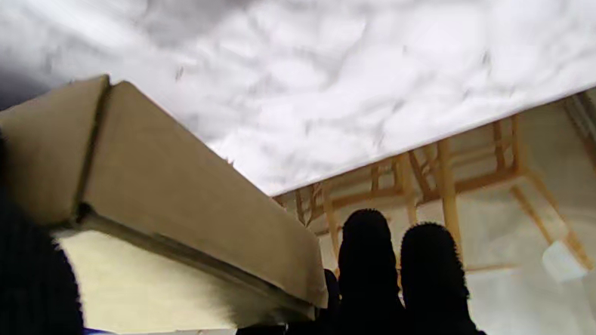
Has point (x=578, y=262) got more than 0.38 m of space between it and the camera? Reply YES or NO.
YES
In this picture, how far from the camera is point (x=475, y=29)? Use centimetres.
26.1 cm or so.
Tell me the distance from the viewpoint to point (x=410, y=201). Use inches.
I'd estimate 24.9 in.
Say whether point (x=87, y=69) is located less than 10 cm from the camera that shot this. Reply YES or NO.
NO
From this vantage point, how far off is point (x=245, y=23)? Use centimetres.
22.8 cm, roughly.
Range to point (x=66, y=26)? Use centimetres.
21.1 cm from the camera.
